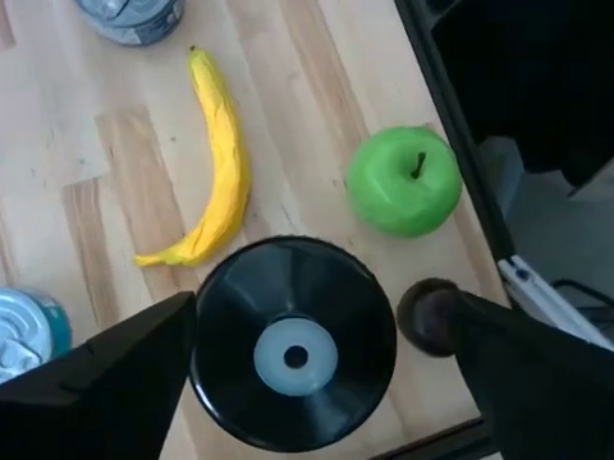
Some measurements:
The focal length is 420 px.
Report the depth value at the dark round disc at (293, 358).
About 11 centimeters.
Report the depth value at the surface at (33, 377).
About 6 centimeters.
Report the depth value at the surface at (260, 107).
About 34 centimeters.
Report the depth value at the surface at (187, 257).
About 30 centimeters.
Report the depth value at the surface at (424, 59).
About 36 centimeters.
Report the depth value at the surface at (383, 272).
About 34 centimeters.
